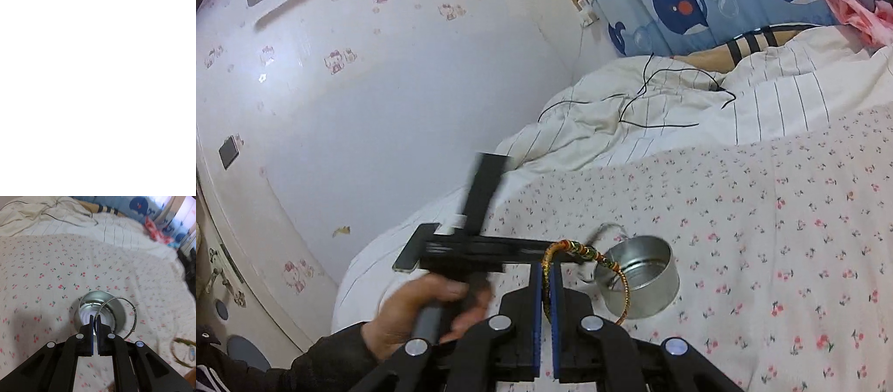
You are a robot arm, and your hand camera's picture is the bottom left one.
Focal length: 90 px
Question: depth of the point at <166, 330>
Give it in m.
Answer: 0.244 m

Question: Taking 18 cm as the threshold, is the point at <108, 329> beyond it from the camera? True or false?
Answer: false

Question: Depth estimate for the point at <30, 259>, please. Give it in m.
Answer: 0.214 m

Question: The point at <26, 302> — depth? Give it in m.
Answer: 0.152 m

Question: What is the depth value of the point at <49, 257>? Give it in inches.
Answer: 9.4 in

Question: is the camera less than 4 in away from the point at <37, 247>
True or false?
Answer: false

